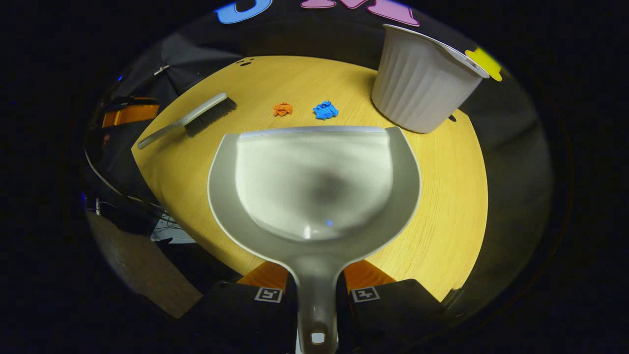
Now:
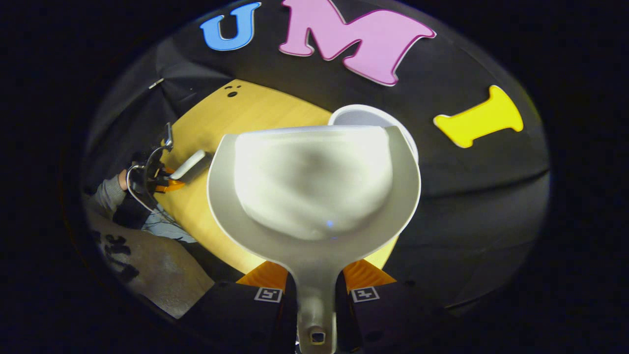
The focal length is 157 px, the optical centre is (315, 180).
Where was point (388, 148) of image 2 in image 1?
moved
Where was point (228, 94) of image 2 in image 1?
[241, 66]
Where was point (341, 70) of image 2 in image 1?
[366, 17]
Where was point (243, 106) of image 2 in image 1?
[261, 68]
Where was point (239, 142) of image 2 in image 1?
moved
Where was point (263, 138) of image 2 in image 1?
moved
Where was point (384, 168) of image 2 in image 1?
moved
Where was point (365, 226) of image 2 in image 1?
moved
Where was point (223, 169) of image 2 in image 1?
moved
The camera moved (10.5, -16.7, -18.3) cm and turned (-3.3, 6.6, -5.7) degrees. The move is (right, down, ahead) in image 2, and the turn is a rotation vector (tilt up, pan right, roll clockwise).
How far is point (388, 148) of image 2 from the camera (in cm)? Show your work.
In image 1: it moved, so can't triangulate
Depth by eye: about 17.3 cm
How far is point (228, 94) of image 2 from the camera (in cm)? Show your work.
In image 1: (241, 66)
Lens distortion: too large to triangulate
Depth by eye: about 57.4 cm
